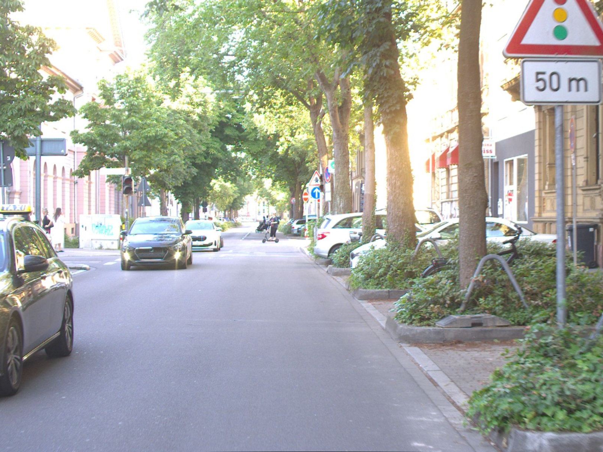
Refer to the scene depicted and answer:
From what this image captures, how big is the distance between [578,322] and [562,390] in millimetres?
7525

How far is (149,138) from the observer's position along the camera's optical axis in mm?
57391

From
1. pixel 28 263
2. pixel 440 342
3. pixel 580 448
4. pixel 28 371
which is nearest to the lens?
pixel 580 448

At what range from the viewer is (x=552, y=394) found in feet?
26.8

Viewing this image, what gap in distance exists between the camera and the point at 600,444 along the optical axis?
24.5ft

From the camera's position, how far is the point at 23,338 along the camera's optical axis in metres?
10.7

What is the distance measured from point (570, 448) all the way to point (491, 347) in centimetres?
712

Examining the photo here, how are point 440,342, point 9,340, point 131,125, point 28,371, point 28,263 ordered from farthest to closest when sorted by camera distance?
point 131,125 > point 440,342 > point 28,263 > point 28,371 > point 9,340

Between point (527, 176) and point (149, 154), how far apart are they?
20350 mm

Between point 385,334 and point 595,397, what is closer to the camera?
point 595,397

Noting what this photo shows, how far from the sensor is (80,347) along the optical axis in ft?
45.2

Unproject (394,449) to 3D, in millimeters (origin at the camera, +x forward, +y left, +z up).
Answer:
(8428, -607, -1452)

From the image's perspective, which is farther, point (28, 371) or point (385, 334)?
point (385, 334)

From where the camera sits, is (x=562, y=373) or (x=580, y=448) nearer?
(x=580, y=448)

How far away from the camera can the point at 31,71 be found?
2876cm

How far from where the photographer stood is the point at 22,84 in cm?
2895

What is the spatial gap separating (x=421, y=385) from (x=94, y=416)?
10.5 ft

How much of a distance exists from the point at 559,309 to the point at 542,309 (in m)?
0.28

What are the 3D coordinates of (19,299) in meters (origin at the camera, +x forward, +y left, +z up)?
(10.79, 2.36, -0.61)

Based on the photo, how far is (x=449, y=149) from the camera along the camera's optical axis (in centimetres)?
6024

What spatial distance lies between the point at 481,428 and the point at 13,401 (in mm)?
3874

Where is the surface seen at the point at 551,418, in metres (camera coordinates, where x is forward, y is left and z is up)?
(7.85, -1.52, -1.16)

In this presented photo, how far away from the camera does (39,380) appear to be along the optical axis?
1176cm
